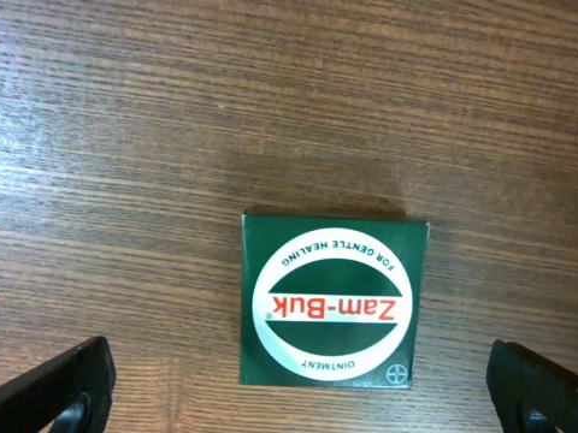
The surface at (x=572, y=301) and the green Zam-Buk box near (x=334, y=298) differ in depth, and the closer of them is the green Zam-Buk box near (x=334, y=298).
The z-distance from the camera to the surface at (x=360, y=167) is 15.3 cm.
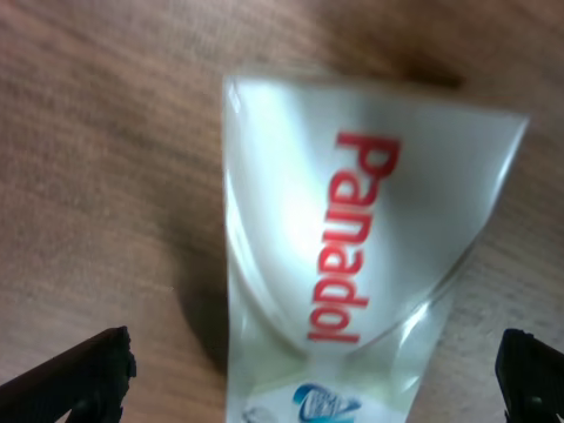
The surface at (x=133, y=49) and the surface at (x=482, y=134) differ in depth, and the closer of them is the surface at (x=482, y=134).
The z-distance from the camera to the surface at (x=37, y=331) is 14.2 cm.
